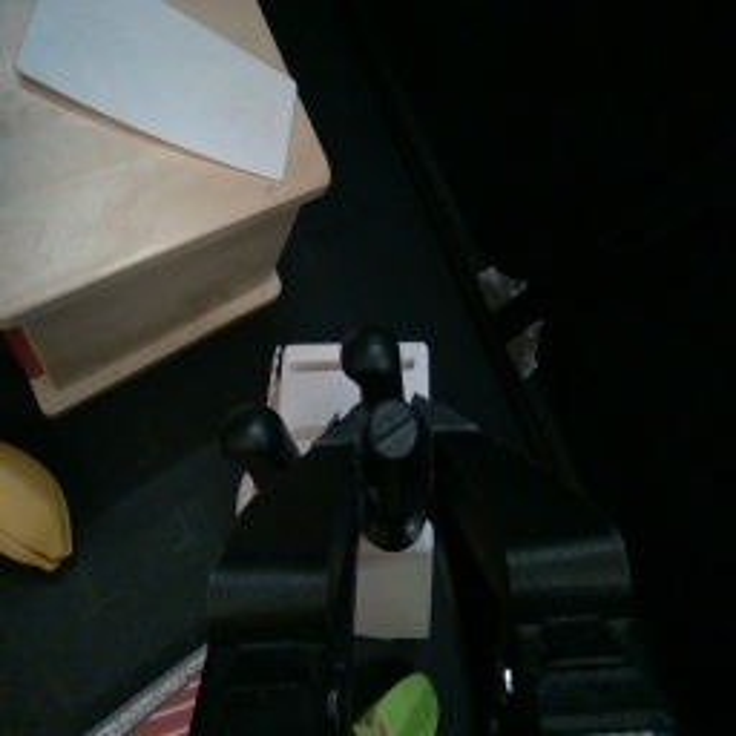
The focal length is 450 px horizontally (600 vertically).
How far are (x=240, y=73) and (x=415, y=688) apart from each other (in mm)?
261

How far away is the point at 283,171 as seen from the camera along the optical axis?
210 millimetres

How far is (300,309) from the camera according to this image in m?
0.303

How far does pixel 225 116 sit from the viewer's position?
0.662 feet

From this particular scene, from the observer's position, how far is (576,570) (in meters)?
0.071

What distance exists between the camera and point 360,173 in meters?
0.353

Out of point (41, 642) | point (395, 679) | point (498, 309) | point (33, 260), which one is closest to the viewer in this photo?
point (33, 260)

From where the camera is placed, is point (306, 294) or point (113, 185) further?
point (306, 294)

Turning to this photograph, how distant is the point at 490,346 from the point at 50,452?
291 millimetres

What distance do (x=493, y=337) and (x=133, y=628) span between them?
27.5 centimetres

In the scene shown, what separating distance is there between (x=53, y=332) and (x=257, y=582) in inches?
6.63

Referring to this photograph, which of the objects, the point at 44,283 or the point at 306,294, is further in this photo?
the point at 306,294

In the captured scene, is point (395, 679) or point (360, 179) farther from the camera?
point (360, 179)

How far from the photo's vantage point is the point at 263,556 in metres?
0.073

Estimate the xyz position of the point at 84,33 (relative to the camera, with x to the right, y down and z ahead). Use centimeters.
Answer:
(-11.6, -10.1, 18.1)

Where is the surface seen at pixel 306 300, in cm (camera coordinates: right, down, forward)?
(-4.3, -3.3, 30.7)

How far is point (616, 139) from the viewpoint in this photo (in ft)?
0.837

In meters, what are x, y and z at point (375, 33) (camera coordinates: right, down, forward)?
(0.004, -0.204, 0.369)

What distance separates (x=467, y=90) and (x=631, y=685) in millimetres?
316

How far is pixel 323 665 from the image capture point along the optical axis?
2.71 inches

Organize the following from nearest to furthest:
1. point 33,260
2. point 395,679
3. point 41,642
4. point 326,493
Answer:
point 326,493, point 33,260, point 41,642, point 395,679

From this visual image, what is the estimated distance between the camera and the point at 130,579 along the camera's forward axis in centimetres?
22.7

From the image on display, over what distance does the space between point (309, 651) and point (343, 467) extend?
0.113 feet
